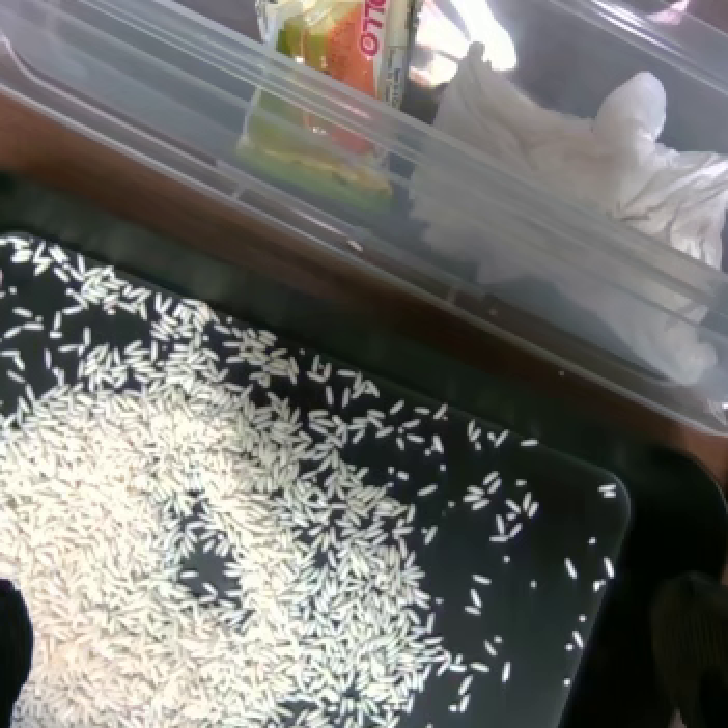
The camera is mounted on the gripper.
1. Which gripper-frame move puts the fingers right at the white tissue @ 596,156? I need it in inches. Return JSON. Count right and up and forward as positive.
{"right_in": 3, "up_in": 2, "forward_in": 6}
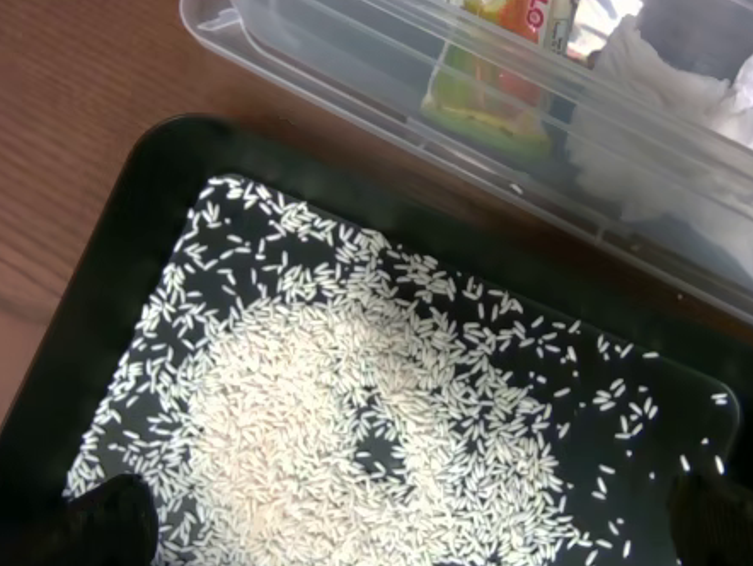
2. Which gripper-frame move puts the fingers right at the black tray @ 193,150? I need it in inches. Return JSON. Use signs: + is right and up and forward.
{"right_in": -3, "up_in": 1, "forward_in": 6}
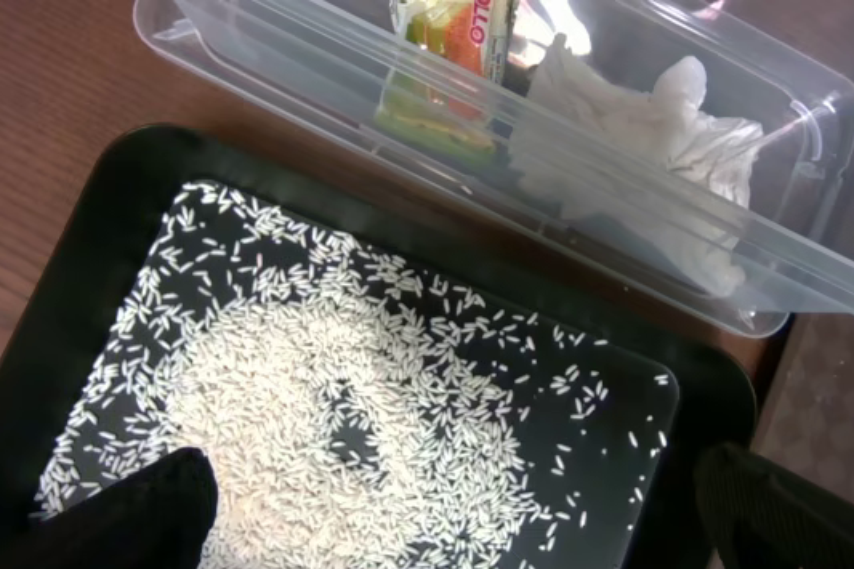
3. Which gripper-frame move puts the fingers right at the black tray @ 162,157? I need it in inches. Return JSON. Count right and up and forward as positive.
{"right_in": -5, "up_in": 1, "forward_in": 6}
